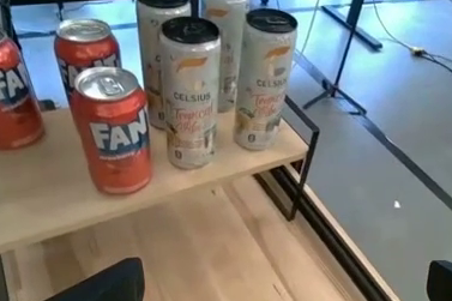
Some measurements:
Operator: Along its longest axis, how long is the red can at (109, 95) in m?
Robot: 0.122m
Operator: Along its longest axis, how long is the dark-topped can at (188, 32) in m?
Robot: 0.158m
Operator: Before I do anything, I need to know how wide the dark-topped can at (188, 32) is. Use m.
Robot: 0.053m
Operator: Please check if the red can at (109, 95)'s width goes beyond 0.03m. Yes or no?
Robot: yes
